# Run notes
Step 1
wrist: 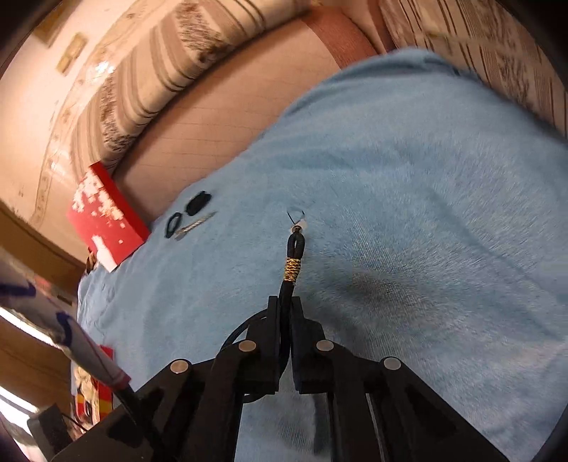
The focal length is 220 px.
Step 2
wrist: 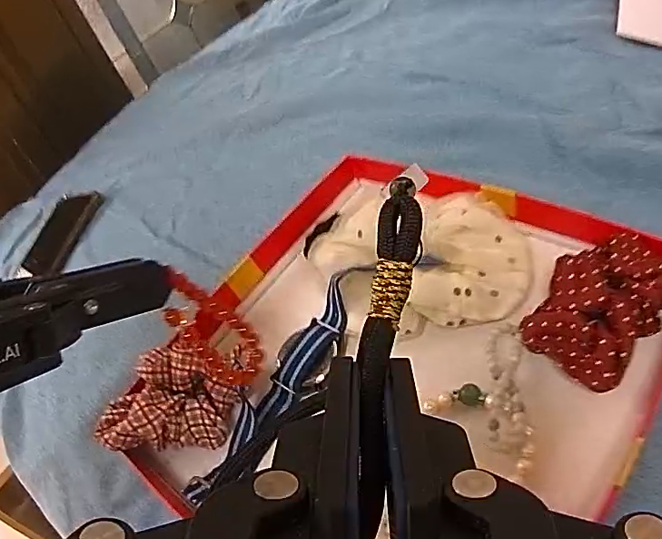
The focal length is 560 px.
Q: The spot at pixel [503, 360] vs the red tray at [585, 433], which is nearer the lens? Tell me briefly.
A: The red tray at [585, 433], by the look of it.
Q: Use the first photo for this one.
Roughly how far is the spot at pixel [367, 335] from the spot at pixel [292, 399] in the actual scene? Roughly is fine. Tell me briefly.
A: About 0.07 m.
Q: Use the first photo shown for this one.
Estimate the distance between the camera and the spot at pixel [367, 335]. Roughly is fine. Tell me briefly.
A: Looks like 0.12 m.
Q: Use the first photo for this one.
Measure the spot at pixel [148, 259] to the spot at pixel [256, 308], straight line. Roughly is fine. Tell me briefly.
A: Approximately 0.29 m.
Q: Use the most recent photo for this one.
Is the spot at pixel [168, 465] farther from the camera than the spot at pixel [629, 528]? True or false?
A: true
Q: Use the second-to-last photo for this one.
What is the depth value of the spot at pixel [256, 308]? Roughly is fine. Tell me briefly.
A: Roughly 0.18 m from the viewpoint.
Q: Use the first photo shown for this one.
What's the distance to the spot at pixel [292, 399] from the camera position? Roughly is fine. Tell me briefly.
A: The depth is 0.12 m.
